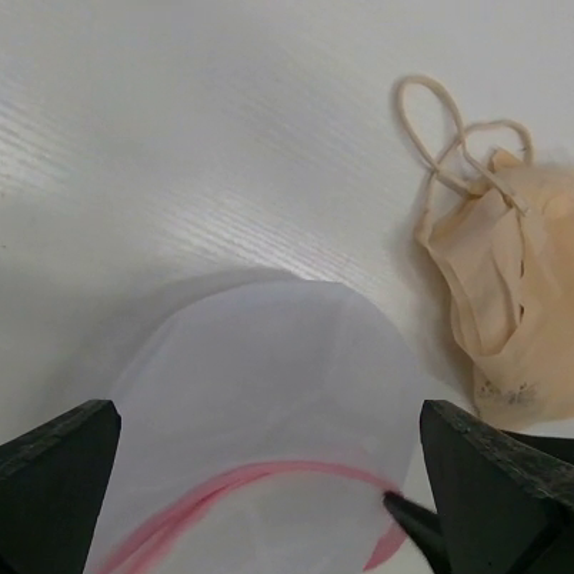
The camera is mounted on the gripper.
Question: How far does the TCP still need to travel forward to reach the level of the bag near (267,403)?
Answer: About 7.9 cm

